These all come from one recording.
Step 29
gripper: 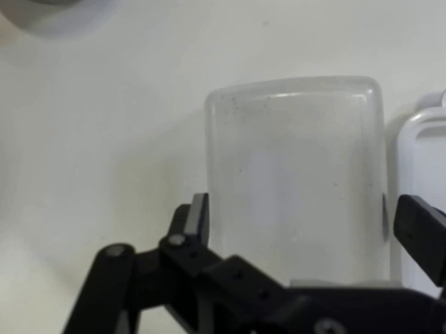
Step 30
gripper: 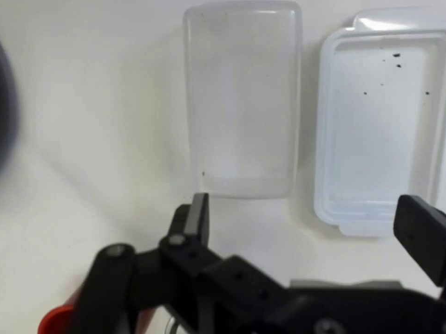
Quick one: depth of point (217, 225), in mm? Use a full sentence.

From the look of it, point (217, 225) is 343 mm from the camera.

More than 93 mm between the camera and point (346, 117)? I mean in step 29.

Yes.

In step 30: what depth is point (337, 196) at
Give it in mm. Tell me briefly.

The scene depth at point (337, 196) is 306 mm.

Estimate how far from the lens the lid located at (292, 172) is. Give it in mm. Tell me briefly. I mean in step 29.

The depth of the lid located at (292, 172) is 206 mm.

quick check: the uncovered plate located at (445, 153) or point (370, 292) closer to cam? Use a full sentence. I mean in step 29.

In the depth comparison of the uncovered plate located at (445, 153) and point (370, 292), the closer one is point (370, 292).

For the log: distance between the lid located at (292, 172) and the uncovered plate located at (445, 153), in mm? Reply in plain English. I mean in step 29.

Straight-line distance, the lid located at (292, 172) to the uncovered plate located at (445, 153): 86 mm.

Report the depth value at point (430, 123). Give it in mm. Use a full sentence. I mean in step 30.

From where the picture was taken, point (430, 123) is about 268 mm away.

